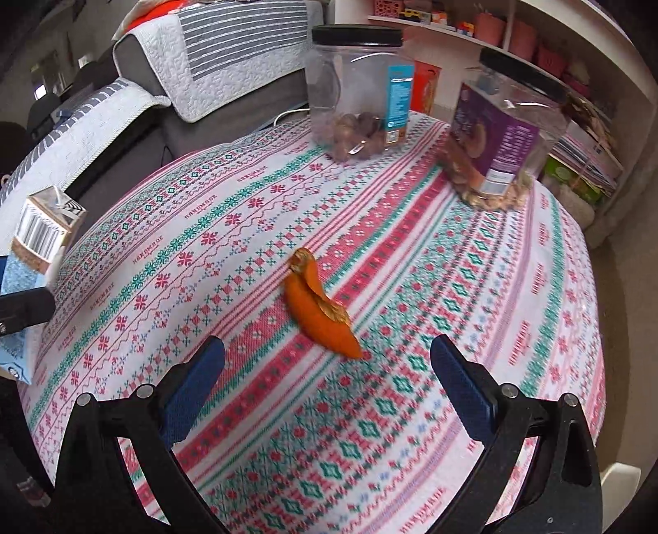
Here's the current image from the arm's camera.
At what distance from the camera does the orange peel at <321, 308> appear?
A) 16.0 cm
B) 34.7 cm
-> A
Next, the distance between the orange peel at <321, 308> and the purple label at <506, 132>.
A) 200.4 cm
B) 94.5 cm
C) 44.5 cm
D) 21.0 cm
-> D
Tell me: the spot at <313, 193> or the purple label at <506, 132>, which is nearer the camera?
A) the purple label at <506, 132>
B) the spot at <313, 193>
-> A
